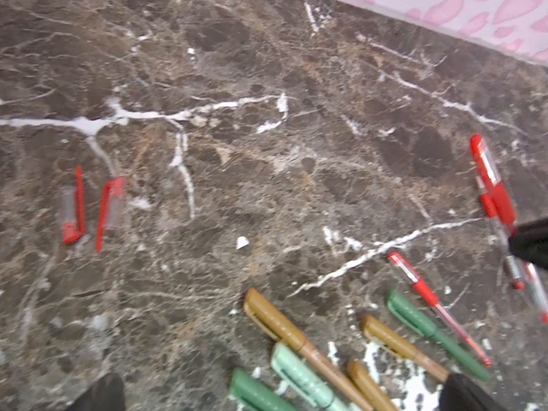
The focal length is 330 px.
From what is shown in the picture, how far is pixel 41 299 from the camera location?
0.694 ft

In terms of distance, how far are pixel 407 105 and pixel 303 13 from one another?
0.166m

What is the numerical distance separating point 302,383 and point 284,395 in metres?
0.017

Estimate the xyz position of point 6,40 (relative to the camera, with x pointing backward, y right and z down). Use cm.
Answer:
(-24.9, -19.7, -11.4)

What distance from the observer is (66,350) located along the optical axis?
0.209m

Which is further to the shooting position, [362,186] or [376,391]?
[362,186]

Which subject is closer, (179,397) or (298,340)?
(179,397)

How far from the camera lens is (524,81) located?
1.821 feet

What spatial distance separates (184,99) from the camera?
292mm

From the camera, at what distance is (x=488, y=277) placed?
0.377m

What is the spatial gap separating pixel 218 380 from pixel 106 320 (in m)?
0.086

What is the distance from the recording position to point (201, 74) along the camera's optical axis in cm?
30.6

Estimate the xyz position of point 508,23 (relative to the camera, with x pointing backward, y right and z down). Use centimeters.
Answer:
(-54.2, 39.7, -28.8)

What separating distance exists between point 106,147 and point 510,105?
0.577 metres

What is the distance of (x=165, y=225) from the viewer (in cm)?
25.4

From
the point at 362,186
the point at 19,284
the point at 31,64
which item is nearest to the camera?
the point at 19,284

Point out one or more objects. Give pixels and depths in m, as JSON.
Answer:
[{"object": "capped red pen", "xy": [434, 302], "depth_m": 0.325}]

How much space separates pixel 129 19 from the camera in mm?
294
